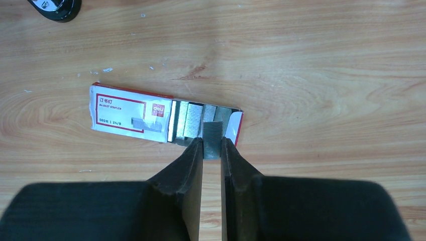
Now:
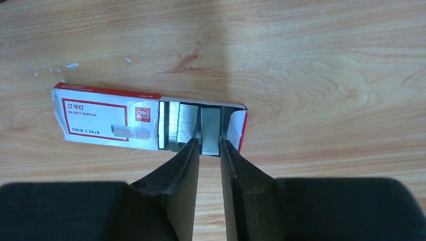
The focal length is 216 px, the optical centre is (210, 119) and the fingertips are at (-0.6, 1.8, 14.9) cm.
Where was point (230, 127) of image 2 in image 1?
[229, 126]
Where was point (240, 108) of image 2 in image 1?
[237, 110]
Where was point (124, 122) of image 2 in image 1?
[142, 115]
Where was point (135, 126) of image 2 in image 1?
[150, 119]
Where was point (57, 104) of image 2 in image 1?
[91, 98]
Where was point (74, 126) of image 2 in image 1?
[101, 117]
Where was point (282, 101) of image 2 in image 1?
[271, 107]
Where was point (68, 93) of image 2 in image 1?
[101, 89]
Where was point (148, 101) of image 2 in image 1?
[163, 100]
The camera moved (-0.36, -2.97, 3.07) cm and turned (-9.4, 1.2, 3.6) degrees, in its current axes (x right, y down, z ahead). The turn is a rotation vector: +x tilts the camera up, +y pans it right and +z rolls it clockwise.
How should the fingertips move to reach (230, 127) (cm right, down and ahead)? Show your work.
In image 1: (229, 126)
Lens distortion: small
Without the rotation = (229, 126) rotated by (9.4, -1.2, -3.6) degrees = (224, 89)
Parallax in y = 89 - 127 = -38 px
Pixels from centre = 89 - 119 = -30 px
Depth = (focal length × move down - pixels from centre × move ahead) / parallax = (216 × (-2.97) - (-30) × 3.07) / (-38) = (-641.52 - (-92.1)) / (-38) = -549.42 / (-38) = 14.5 cm
Right of the camera = (x - centre x) × depth / focal length = (230 - 210) × 14.5 / 216 = 1.3 cm
Down from the camera = (y - centre y) × depth / focal length = (127 - 119) × 14.5 / 216 = 0.5 cm
Offset = (right, down, depth) - fingertips = (1.3, 0.5, 14.5) - (-0.6, 1.8, 14.9) = (1.9, -1.3, -0.4) cm
Is that point where the fingertips would close? maybe
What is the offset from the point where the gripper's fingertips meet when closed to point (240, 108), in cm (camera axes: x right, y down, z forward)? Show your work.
In image 1: (237, 110)
Lens distortion: small
Without the rotation = (237, 110) rotated by (9.4, -1.2, -3.6) degrees = (231, 72)
Parallax in y = 72 - 108 = -36 px
Pixels from centre = 72 - 119 = -47 px
Depth = (focal length × move down - pixels from centre × move ahead) / parallax = (216 × (-2.97) - (-47) × 3.07) / (-36) = (-641.52 - (-144.29)) / (-36) = -497.23 / (-36) = 13.8 cm
Right of the camera = (x - centre x) × depth / focal length = (240 - 210) × 13.8 / 216 = 1.9 cm
Down from the camera = (y - centre y) × depth / focal length = (108 - 119) × 13.8 / 216 = -0.7 cm
Offset = (right, down, depth) - fingertips = (1.9, -0.7, 13.8) - (-0.6, 1.8, 14.9) = (2.5, -2.5, -1.1) cm
Is that point where the fingertips would close? no
